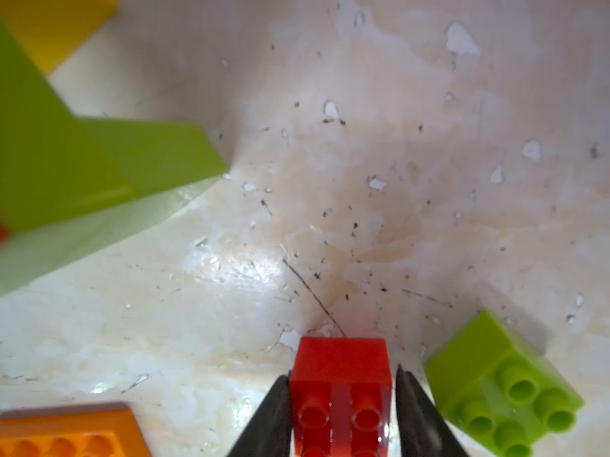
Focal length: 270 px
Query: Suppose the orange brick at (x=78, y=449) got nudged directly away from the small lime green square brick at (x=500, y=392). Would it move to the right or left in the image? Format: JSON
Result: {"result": "left"}
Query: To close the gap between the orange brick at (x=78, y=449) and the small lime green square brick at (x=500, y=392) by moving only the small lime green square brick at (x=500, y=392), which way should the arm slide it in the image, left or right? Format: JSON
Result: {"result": "left"}
